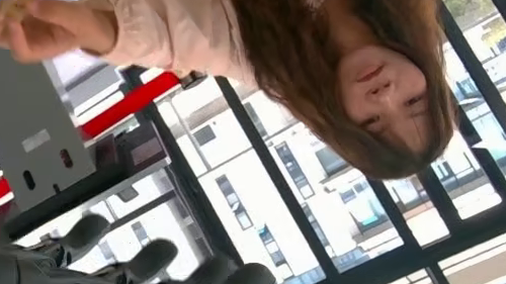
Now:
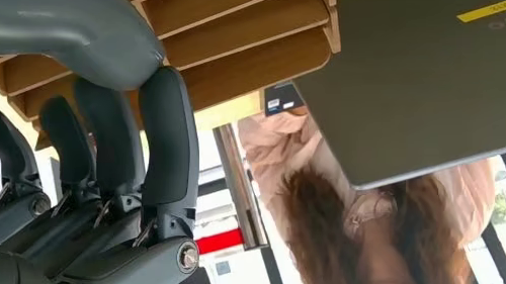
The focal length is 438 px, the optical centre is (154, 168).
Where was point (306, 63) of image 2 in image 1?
out of view
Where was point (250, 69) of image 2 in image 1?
out of view
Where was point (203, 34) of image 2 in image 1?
out of view
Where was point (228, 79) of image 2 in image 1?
out of view
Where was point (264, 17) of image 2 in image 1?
out of view
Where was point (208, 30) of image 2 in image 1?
out of view
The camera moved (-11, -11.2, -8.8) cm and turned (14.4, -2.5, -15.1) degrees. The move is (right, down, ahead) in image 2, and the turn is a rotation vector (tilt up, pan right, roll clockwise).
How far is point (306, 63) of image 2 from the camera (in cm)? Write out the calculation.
Match in image 1: out of view, so can't triangulate
Estimated depth ≈ 28.3 cm
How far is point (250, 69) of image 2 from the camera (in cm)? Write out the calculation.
Match in image 1: out of view, so can't triangulate
Estimated depth ≈ 29.3 cm
